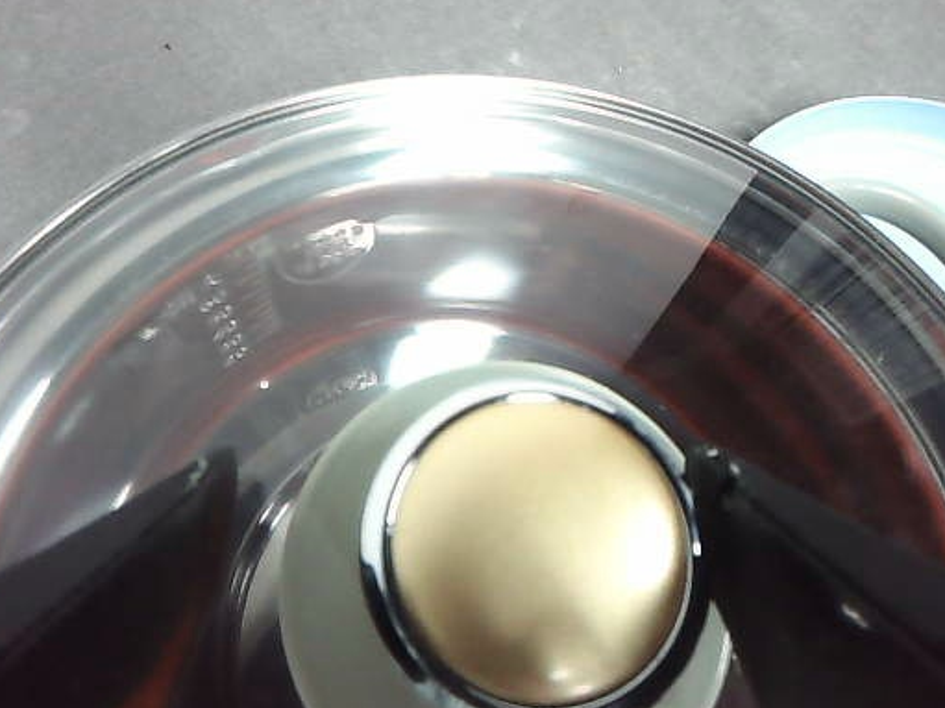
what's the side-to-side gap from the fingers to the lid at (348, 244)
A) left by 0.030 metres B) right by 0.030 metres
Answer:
A
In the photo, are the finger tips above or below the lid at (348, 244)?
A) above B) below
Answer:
B
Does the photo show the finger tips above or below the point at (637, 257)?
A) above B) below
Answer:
B
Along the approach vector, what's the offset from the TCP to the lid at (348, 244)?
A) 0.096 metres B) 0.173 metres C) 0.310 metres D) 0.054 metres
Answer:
A
